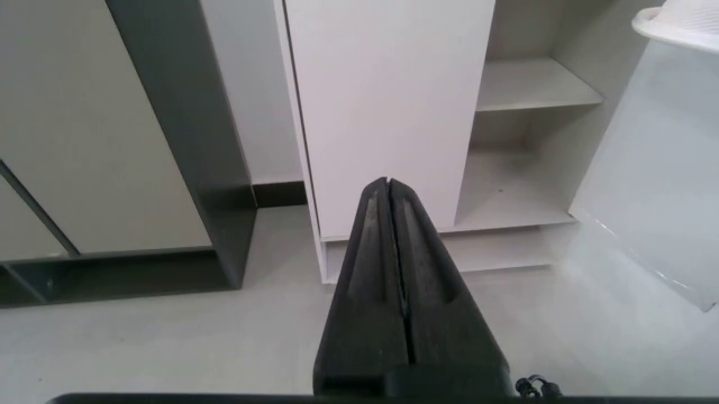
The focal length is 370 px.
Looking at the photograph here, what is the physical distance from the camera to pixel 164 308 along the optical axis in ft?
2.331

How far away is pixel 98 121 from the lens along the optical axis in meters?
0.476

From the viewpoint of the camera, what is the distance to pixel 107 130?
1.589ft

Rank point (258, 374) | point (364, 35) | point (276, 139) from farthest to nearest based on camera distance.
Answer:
point (276, 139), point (258, 374), point (364, 35)

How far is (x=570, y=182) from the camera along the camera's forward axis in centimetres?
65.0

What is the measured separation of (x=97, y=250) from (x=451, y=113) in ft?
2.067

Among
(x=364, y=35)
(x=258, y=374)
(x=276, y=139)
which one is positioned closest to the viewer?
(x=364, y=35)

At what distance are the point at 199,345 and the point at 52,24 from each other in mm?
523

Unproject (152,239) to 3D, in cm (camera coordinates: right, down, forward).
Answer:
(-35.2, 5.3, 62.1)

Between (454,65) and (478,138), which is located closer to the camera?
(454,65)

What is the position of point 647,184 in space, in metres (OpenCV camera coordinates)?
(0.425, -0.036, 0.529)

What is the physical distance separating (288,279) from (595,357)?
1.918 feet

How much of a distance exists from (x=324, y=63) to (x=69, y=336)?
0.689 meters

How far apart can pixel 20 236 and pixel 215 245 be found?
0.310m

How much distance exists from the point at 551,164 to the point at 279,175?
0.591m

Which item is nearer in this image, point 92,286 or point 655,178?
point 655,178

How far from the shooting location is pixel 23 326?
2.275 feet

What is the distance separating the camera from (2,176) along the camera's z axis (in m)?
0.520

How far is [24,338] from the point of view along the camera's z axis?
0.677 meters

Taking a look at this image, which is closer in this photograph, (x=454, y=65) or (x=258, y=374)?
(x=454, y=65)

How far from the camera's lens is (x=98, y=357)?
25.40 inches

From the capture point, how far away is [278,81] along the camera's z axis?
725 millimetres

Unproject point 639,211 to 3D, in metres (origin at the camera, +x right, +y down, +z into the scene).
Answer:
(0.435, 0.004, 0.557)
